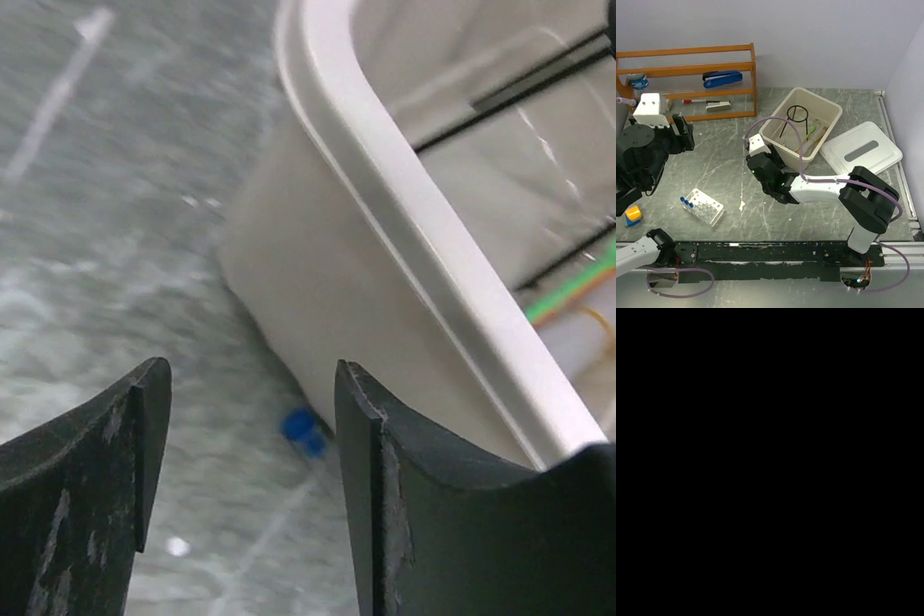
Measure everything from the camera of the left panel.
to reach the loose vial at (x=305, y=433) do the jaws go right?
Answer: yes
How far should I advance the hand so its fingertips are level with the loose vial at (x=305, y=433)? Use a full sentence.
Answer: The gripper's remaining advance to be level with the loose vial at (x=305, y=433) is 0.031 m.
